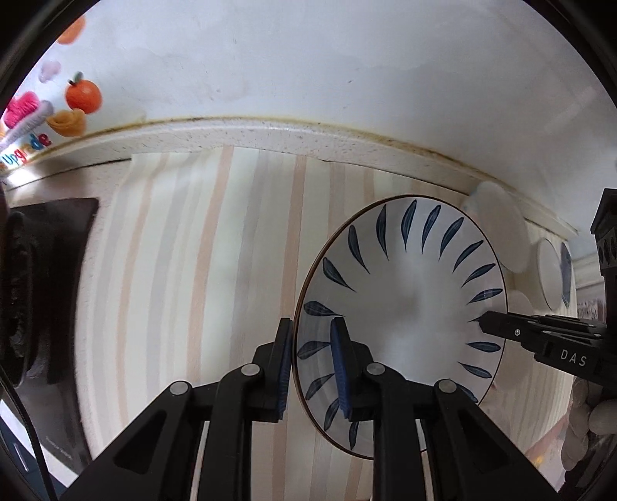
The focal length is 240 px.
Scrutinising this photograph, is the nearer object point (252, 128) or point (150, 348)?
point (150, 348)

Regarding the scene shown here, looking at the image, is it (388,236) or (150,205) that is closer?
(388,236)

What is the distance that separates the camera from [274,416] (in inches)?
2.49

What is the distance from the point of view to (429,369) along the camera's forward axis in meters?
0.142

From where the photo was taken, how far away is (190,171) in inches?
9.09

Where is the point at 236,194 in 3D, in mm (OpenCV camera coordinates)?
(-77, -71, 233)

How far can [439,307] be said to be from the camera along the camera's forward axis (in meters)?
0.150

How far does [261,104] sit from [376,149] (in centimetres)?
15.0

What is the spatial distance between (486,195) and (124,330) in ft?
1.510

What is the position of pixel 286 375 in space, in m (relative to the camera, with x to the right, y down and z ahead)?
(-0.009, 0.042, 0.079)

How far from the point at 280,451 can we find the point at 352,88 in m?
0.376

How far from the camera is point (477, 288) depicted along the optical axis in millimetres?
148

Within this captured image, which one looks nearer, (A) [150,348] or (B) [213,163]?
(A) [150,348]

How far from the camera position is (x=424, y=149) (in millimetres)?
264

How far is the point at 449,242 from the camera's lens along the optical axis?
14.9 centimetres

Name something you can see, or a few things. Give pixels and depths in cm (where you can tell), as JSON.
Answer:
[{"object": "black stove", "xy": [46, 293]}, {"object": "striped counter", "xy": [185, 270], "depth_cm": 20.6}, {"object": "speckled backsplash ledge", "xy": [270, 135], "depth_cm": 25.2}]

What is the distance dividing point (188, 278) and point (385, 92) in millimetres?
278

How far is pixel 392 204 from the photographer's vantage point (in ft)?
0.457
